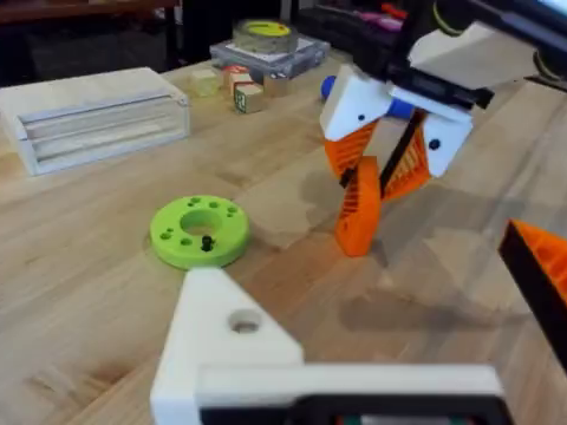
[INFO] camera range to the spot at pixel (136, 390): 28.8 cm
[INFO] spatial distance the spot at pixel (47, 305) to the spot at pixel (553, 366): 39.5 cm
[INFO] distance camera to the spot at pixel (202, 208): 41.3 cm
